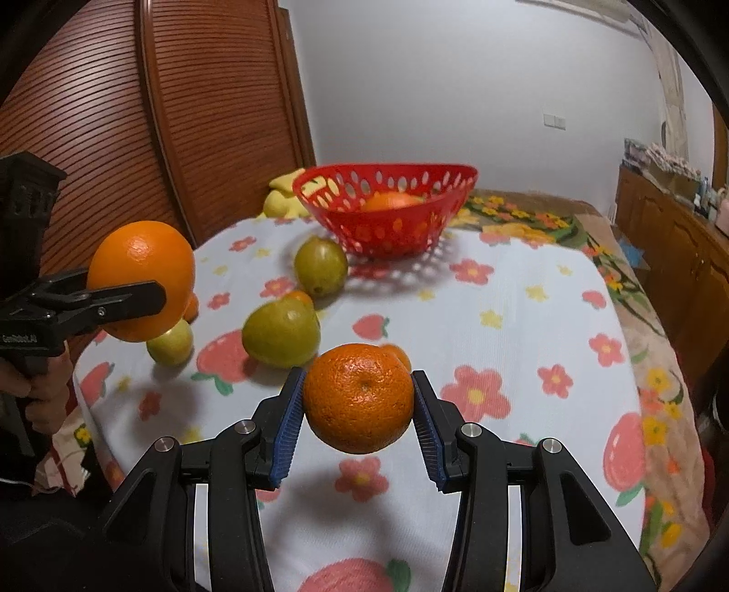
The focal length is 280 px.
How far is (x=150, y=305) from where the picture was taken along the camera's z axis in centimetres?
12.0

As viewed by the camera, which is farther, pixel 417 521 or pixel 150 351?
pixel 150 351

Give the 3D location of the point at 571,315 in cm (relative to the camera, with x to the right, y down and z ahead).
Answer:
(22.3, 1.4, 23.0)

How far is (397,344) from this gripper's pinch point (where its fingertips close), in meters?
0.118

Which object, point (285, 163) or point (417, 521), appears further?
point (285, 163)

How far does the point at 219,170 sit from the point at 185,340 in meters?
0.870

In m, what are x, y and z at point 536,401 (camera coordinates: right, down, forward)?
(0.137, 0.076, 0.173)

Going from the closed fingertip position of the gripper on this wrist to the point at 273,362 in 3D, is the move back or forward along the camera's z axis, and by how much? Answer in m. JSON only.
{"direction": "forward", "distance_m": 0.085}

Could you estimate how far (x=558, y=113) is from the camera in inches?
47.43

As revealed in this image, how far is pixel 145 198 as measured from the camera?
65.1cm

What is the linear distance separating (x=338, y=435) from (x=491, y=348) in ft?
0.591

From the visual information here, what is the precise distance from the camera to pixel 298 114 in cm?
113.1

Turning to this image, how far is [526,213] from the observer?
103.8cm

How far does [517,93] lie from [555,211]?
3.365ft

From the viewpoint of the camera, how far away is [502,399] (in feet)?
0.597

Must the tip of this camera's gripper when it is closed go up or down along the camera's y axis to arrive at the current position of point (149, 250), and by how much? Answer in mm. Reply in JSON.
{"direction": "up", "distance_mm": 66}

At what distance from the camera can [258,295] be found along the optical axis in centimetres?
32.8

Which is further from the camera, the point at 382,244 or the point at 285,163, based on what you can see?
the point at 285,163

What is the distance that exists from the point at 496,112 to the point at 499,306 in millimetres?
1934

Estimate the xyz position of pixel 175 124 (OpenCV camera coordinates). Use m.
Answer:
(-0.586, -0.573, 0.624)

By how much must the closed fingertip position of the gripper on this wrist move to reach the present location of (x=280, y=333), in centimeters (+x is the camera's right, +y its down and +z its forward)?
(-5.8, -1.3, 7.5)

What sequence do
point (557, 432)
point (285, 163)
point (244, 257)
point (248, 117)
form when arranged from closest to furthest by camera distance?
point (557, 432), point (244, 257), point (248, 117), point (285, 163)

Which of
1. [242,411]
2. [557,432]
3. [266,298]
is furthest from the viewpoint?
[266,298]

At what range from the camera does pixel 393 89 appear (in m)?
1.605

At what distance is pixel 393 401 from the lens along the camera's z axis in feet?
0.303

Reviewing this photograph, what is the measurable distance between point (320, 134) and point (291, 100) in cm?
109.9

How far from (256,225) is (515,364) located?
1.648 feet
